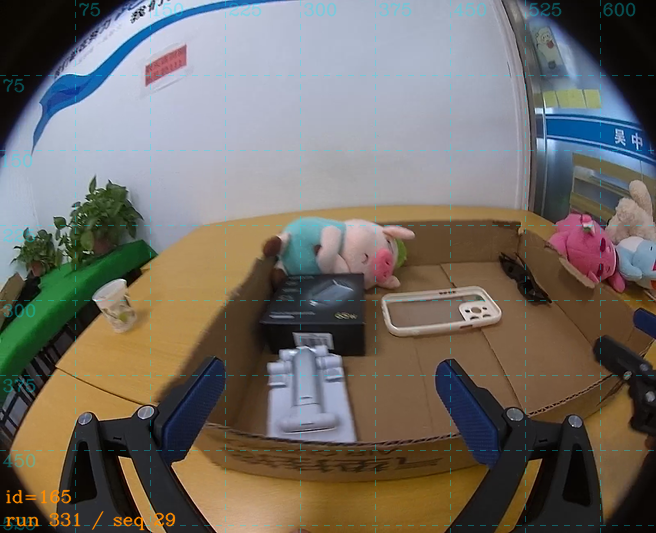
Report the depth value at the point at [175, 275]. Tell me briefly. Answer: Around 49.1 cm.
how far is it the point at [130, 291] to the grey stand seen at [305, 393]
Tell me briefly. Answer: 51.5 cm or so.
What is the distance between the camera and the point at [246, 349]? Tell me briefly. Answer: Roughly 23.5 cm from the viewpoint.
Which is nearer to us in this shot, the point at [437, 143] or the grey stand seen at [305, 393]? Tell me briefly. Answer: Should be the grey stand seen at [305, 393].
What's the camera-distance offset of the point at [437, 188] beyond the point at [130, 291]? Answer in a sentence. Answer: The point at [437, 188] is 36.1 cm farther back.
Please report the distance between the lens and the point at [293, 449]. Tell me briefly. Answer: Somewhere near 11.2 cm.
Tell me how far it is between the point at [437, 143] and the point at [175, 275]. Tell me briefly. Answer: Around 89.6 cm.
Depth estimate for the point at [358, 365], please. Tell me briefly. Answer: Roughly 24.1 cm from the viewpoint.
